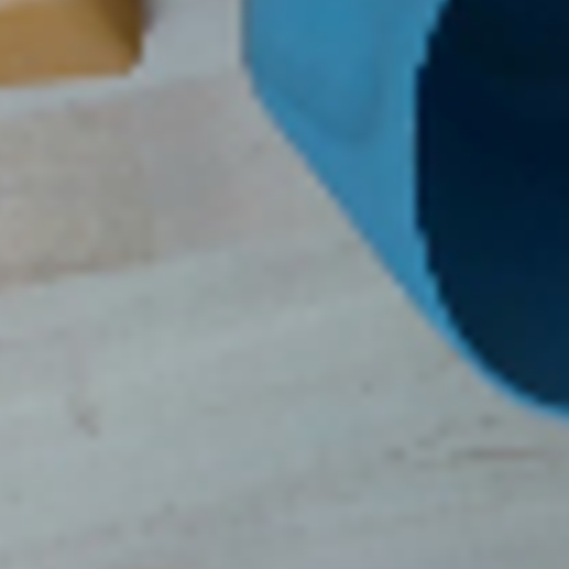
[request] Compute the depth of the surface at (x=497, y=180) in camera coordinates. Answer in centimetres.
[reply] roughly 30.8 centimetres
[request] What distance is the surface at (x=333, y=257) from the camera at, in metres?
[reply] roughly 0.358 metres
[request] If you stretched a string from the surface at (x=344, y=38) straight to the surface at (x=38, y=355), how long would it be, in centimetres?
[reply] roughly 15.8 centimetres
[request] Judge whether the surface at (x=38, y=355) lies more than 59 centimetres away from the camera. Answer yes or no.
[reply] no
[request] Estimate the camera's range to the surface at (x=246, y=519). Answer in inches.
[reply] roughly 15.2 inches
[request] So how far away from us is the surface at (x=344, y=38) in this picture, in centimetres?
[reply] roughly 24.3 centimetres
